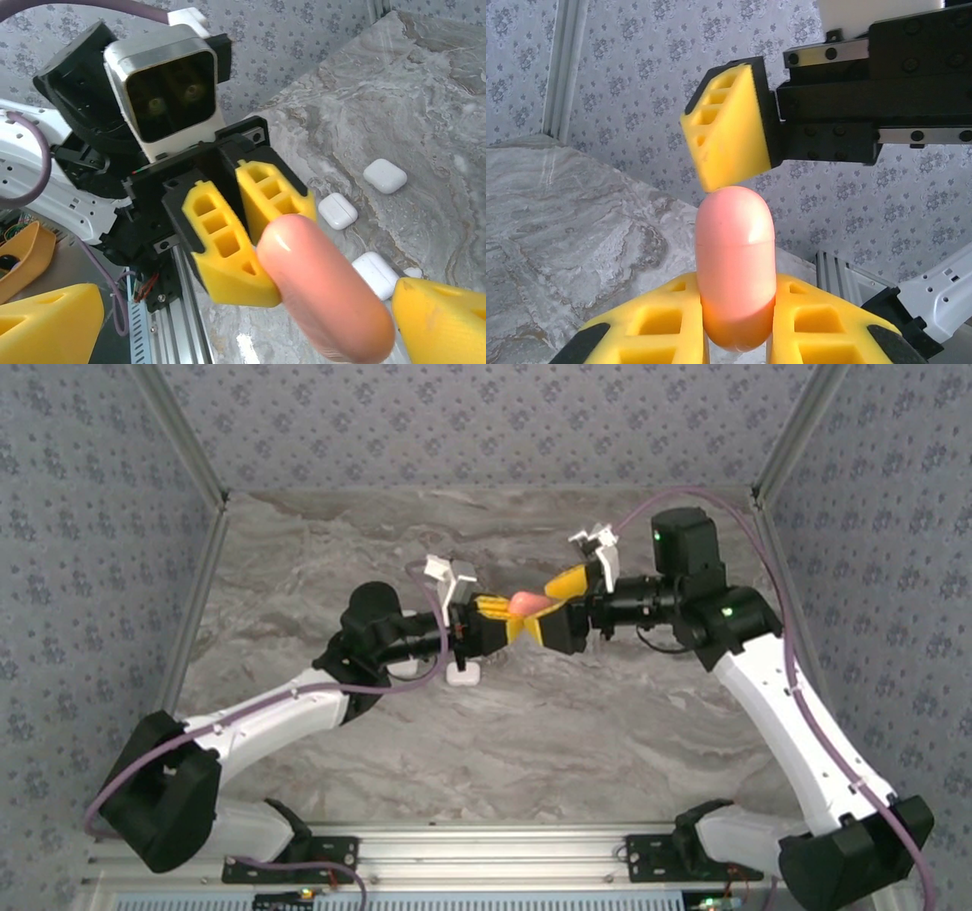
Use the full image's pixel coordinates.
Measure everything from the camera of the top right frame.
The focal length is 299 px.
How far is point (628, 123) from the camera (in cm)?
72.2
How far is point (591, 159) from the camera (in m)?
0.69
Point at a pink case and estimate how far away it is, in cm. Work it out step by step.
Location: (735, 262)
Endpoints: (696, 271), (776, 266)
Size in the image = sqrt((776 - 696)^2 + (271 - 266)^2) = 80 px
Physical size ≈ 2.0 cm
Depth = focal length * physical size / size in the image = 299 * 2.0 / 80 = 7.5 cm
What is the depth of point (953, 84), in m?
0.12
